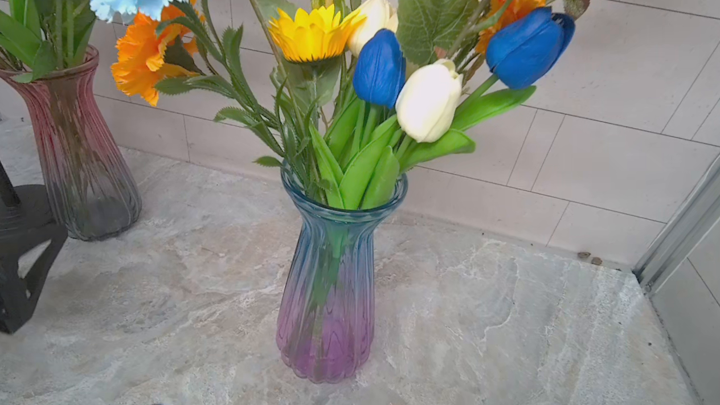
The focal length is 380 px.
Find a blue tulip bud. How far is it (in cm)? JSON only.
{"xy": [527, 48], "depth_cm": 20.0}
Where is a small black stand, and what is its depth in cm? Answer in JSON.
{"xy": [14, 209], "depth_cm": 50.5}
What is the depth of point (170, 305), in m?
0.450
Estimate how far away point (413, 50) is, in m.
0.214
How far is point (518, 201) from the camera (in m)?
0.598
